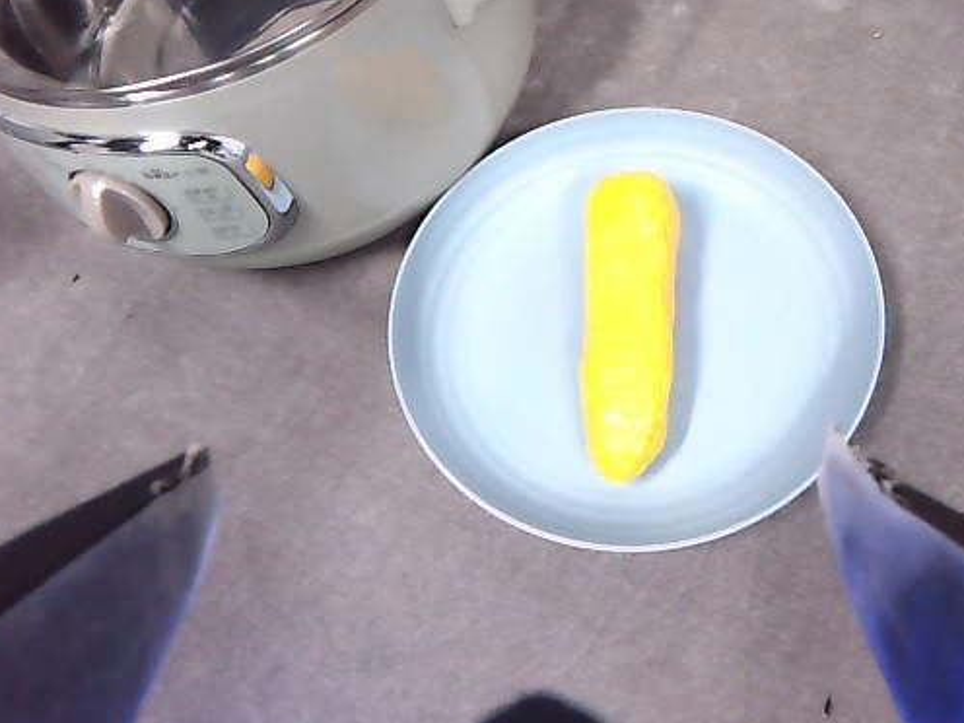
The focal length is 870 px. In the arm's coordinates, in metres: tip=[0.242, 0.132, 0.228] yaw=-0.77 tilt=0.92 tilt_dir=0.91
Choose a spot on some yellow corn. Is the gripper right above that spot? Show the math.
Yellow corn: pixel (634, 212)
Going straight down, the gripper lands at: (608, 680)
Gap right in the image ≈ 0.022 m
Gap up in the image ≈ 0.170 m
Image right, in the arm's axes = (cos(yaw), sin(yaw)) = (cos(-0.77), sin(-0.77)) = (0.718, -0.696)
Image up, in the arm's axes = (-sin(yaw), cos(yaw)) = (0.696, 0.718)
Move = gap right · image right + gap up · image up = 0.022 · (0.718, -0.696) + 0.170 · (0.696, 0.718) = (0.134, 0.107) m
New position = tip + move = (0.242, 0.132) + (0.134, 0.107) = (0.376, 0.239) m
Distance to move = √(0.134² + 0.107²) = 0.171 m
Lined up (within 0.02 m)? 0.171 ≥ 0.02, so no
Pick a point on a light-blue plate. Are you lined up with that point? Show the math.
Light-blue plate: pixel (776, 286)
Going straight down, the gripper lands at: (608, 680)
Gap right in the image ≈ 0.079 m
Gap up in the image ≈ 0.152 m
Image right, in the arm's axes = (cos(yaw), sin(yaw)) = (cos(-0.77), sin(-0.77)) = (0.718, -0.696)
Image up, in the arm's axes = (-sin(yaw), cos(yaw)) = (0.696, 0.718)
Move = gap right · image right + gap up · image up = 0.079 · (0.718, -0.696) + 0.152 · (0.696, 0.718) = (0.163, 0.054) m
New position = tip + move = (0.242, 0.132) + (0.163, 0.054) = (0.405, 0.186) m
Distance to move = √(0.163² + 0.054²) = 0.172 m
Lined up (within 0.02 m)? 0.172 ≥ 0.02, so no
